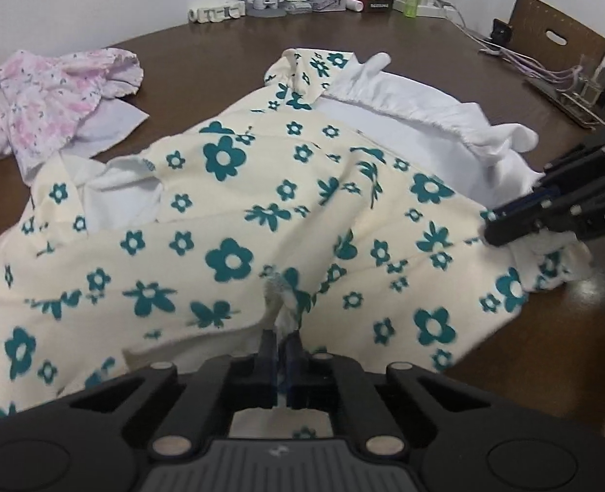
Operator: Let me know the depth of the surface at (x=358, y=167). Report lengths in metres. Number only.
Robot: 0.250
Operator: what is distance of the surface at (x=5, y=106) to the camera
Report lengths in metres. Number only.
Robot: 0.270
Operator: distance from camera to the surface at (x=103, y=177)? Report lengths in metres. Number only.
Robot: 0.247
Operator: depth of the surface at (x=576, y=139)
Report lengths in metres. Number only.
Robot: 0.445
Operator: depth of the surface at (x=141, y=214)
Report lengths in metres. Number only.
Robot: 0.236
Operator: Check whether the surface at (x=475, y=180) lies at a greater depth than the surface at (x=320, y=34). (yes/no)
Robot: No.
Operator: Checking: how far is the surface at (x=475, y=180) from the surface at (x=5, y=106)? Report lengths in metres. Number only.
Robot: 0.474
